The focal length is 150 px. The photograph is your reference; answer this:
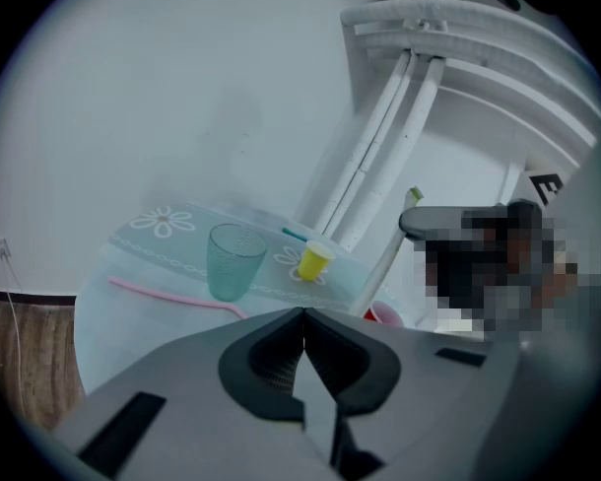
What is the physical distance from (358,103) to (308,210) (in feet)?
2.902

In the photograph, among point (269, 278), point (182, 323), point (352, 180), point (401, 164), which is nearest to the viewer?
point (182, 323)

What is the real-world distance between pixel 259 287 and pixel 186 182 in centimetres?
56.5

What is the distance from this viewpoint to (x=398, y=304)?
17.13 inches

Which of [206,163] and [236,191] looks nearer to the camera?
[206,163]

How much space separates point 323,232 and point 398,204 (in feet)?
1.430

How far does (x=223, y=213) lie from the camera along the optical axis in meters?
0.446

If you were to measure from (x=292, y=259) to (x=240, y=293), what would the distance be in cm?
20.3

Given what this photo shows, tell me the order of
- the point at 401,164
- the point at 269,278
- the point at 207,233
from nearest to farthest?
the point at 269,278 < the point at 207,233 < the point at 401,164

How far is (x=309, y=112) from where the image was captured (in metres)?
0.666

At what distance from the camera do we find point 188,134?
40.6 centimetres

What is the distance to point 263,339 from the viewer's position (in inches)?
2.49

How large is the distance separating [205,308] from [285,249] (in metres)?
0.273

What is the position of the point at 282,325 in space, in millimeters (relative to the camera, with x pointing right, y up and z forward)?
(-11, -50, 81)

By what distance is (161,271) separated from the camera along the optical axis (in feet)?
0.574

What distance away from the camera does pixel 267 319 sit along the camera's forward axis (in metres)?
0.088

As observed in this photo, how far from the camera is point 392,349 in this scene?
4.8 centimetres

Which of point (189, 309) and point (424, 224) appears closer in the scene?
point (424, 224)

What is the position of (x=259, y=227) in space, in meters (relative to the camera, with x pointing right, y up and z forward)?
(-0.136, 0.044, 0.483)

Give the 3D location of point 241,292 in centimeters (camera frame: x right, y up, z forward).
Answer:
(-8.4, -7.5, 20.1)

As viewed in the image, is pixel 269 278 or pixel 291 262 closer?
pixel 269 278

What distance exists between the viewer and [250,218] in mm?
511

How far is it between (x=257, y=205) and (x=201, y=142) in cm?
41.9
